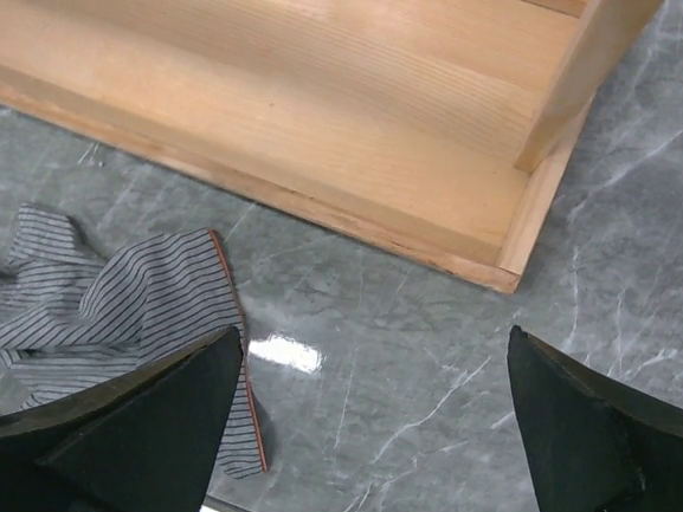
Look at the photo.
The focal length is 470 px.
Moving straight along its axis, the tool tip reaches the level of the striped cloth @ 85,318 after 0.160 metres.
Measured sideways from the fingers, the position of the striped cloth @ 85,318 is 0.272 metres to the left.
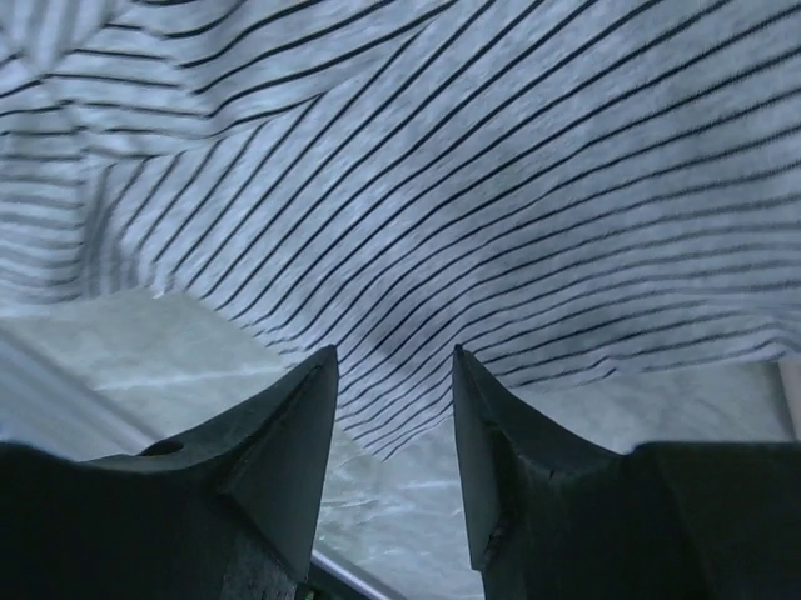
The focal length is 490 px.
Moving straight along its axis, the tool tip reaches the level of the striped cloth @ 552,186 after 0.029 metres.
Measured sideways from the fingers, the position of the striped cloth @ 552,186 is 0.044 metres to the right.
